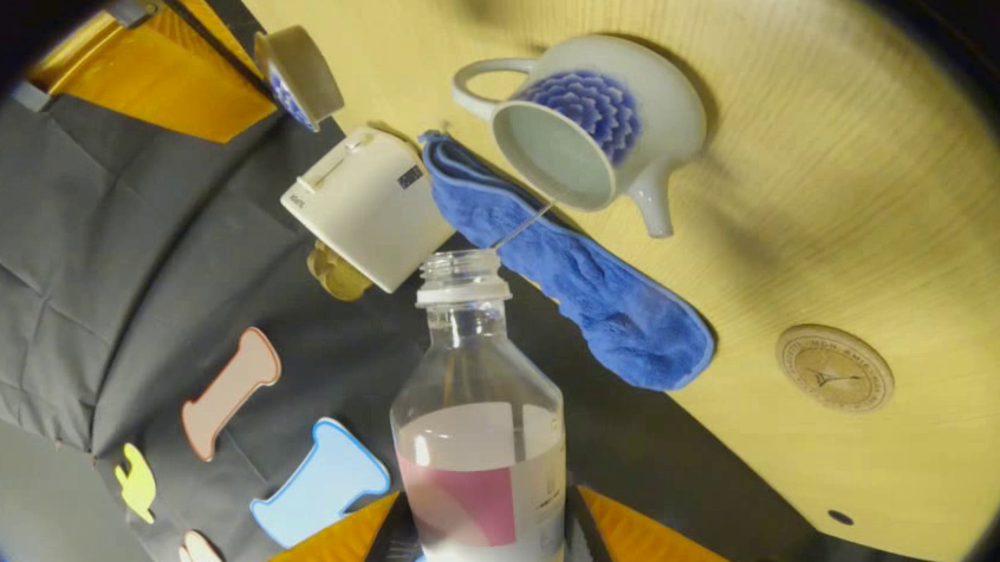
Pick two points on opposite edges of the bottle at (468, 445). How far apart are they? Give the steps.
Physical span ~ 5.2 cm
Opposite edges: (397, 450), (564, 440)
Span in pixels = sqrt((564 - 397)**2 + (450 - 440)**2) = 167 px
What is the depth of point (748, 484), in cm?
44.5
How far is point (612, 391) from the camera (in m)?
0.511
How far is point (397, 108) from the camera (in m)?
0.321
